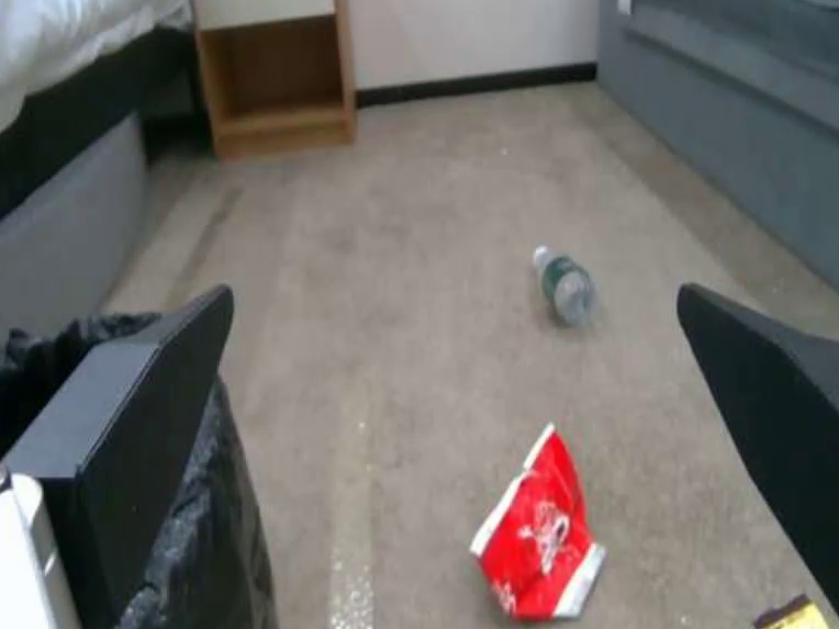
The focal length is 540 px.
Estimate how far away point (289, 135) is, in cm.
155.0
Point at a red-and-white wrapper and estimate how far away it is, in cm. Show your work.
Pixel: (539, 540)
Edges: (500, 500), (601, 566)
Apparent size = sqrt((601 - 500)**2 + (566 - 500)**2) = 121 px
Real size ~ 11.3 cm
Distance = focal length * real size / apparent size = 540 * 11.3 / 121 = 50.4 cm
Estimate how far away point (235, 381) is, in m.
0.784
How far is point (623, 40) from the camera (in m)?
1.504
